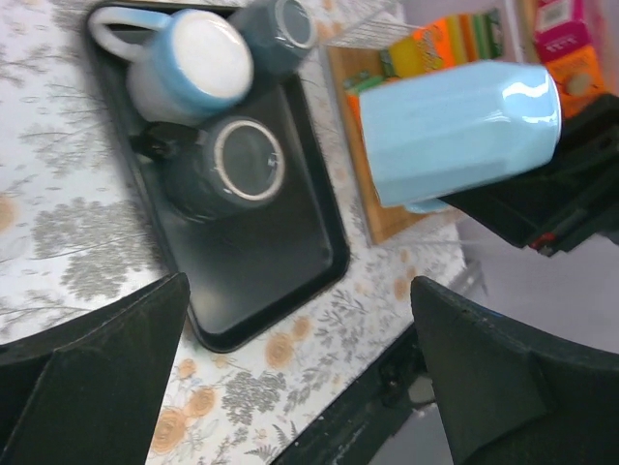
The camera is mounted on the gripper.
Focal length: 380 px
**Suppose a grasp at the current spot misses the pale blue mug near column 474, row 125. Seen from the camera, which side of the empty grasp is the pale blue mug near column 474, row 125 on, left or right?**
right

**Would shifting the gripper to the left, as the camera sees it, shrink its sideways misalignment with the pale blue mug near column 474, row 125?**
no

